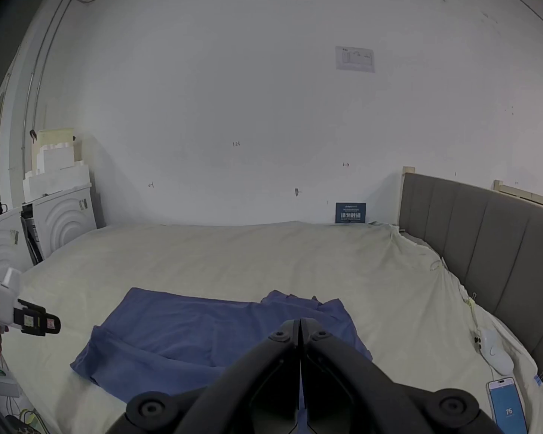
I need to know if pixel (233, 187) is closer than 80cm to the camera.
No
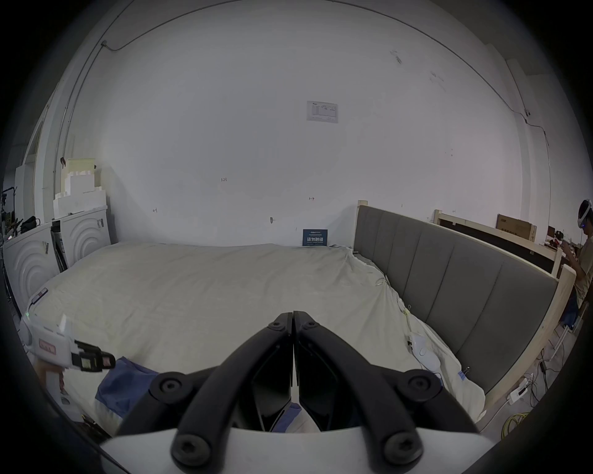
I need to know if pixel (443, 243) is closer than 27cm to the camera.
No
